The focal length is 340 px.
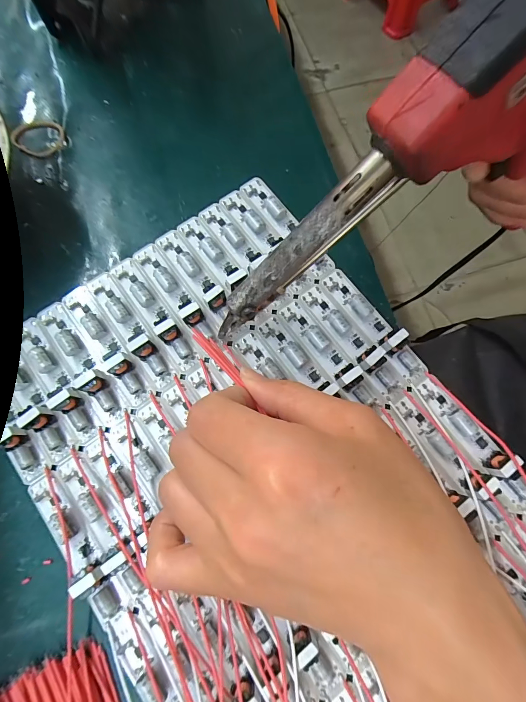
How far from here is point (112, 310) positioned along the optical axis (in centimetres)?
18.0

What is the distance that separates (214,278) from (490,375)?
0.284m

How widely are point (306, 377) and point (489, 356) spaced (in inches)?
9.85

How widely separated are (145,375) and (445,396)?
156mm

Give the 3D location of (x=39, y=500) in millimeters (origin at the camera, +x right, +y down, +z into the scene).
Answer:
(-105, 71, 162)

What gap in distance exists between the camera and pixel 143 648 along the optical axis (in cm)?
14.7

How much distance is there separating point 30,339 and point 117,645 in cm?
15.0

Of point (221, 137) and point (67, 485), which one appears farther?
point (221, 137)

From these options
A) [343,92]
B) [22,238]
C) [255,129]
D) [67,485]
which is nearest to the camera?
[67,485]

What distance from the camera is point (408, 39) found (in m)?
1.297

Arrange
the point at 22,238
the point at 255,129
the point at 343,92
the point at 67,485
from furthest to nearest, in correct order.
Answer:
the point at 343,92
the point at 255,129
the point at 22,238
the point at 67,485

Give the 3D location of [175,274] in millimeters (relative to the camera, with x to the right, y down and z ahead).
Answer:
(-49, -43, 194)

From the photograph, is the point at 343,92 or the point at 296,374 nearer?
the point at 296,374

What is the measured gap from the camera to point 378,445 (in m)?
0.114

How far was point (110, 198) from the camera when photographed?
8.31 inches

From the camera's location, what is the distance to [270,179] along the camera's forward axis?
0.211 m

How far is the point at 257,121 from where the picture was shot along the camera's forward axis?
22.6 centimetres

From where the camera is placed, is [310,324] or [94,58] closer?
[310,324]

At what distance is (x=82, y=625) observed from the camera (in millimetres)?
151

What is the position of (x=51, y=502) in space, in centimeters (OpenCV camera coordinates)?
(-10.0, 7.2, 16.2)

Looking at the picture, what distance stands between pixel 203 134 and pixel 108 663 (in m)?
0.290

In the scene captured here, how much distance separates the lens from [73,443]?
0.557ft

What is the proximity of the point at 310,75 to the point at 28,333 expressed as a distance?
1.530 m
